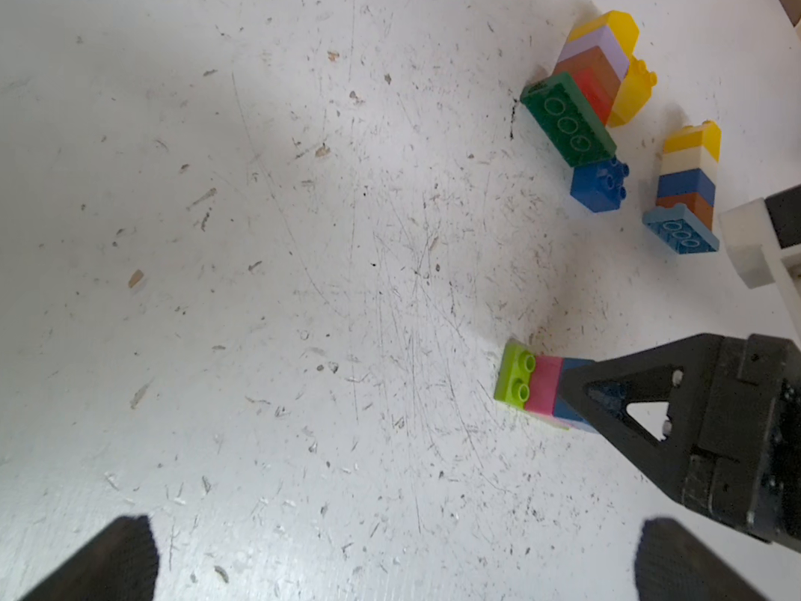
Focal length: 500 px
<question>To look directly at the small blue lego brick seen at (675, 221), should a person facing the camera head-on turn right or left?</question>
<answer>left</answer>
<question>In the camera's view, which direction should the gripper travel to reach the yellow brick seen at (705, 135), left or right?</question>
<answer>right</answer>
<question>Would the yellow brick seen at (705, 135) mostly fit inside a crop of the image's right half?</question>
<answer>yes</answer>
